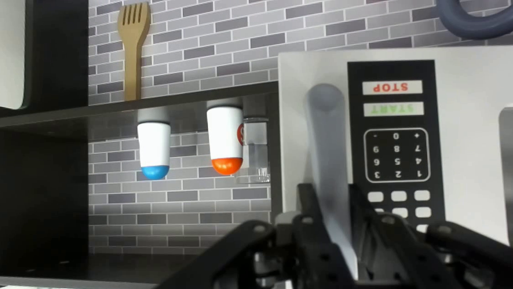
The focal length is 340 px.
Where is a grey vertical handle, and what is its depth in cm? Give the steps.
Pixel: (323, 99)
Edge pixels: (313, 183), (347, 180)
Apparent size = sqrt((347 - 313)^2 + (183 - 180)^2) = 34 px
Actual size: about 1.6 cm
Distance from the camera = focal length * actual size / apparent size = 340 * 1.6 / 34 = 16.0 cm
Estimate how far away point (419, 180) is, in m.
0.174
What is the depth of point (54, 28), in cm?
41.9
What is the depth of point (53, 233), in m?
0.417
